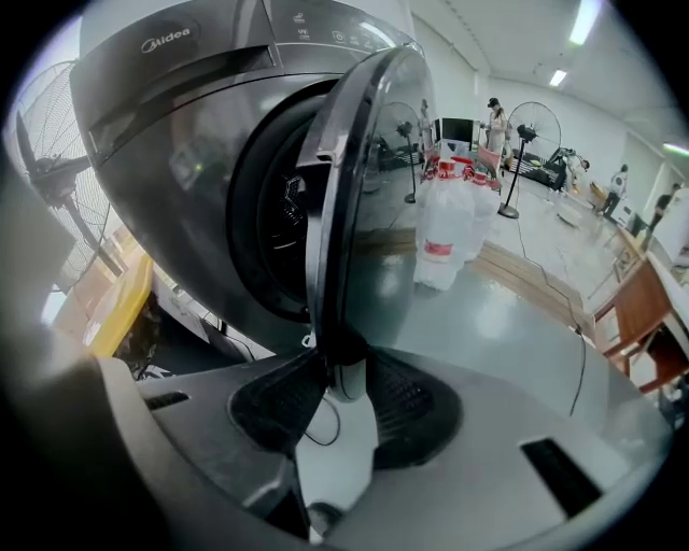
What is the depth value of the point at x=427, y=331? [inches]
22.9 in
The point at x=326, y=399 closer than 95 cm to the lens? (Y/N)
Y
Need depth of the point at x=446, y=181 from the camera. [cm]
45.1 cm
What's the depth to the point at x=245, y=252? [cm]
19.0 cm
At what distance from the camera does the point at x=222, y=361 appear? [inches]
17.9 in
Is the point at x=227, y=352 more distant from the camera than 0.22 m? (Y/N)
Y
